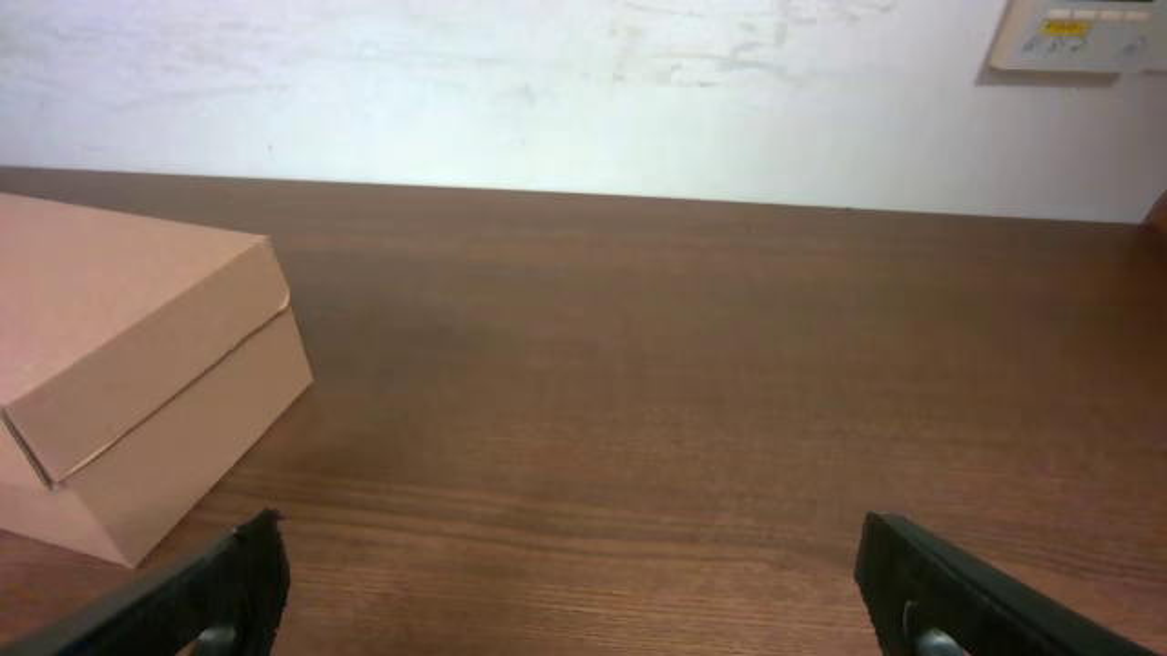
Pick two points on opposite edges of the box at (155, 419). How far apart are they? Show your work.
Actual span: about 16.2 cm
Edges: (155, 221), (155, 543)
Span in pixels = 543 - 221 = 322 px
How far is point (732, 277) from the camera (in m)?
0.483
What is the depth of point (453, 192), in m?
0.607
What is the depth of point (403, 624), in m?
0.245
